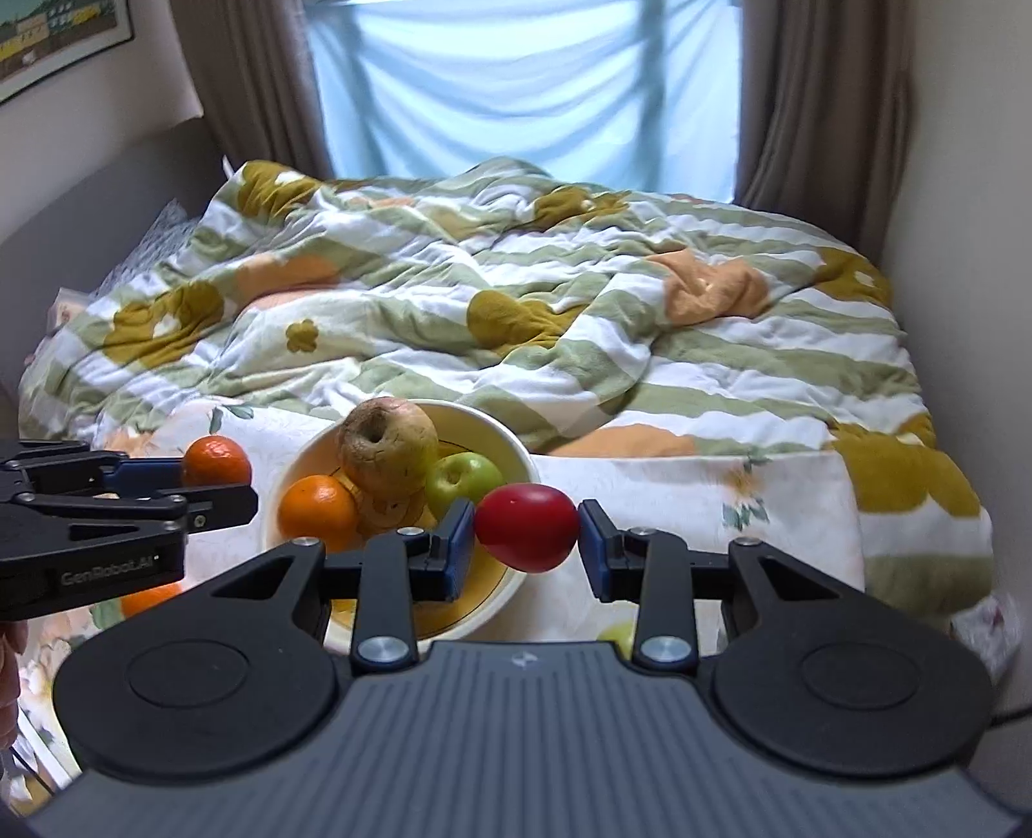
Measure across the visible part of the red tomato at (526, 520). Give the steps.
Actual span ≈ 2.5 cm
Edges: (526, 483), (526, 572)
Apparent span = 572 − 483 = 89 px
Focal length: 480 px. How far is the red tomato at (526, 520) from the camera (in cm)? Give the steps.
Distance from the camera = focal length × actual span ÷ apparent span = 480 × 2.5 ÷ 89 = 13.5 cm
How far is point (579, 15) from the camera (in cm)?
101.5
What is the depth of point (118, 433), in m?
0.682
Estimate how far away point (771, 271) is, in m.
0.799
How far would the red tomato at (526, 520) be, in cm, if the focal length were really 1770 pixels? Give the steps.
Distance from the camera = focal length × actual span ÷ apparent span = 1770 × 2.5 ÷ 89 = 49.7 cm
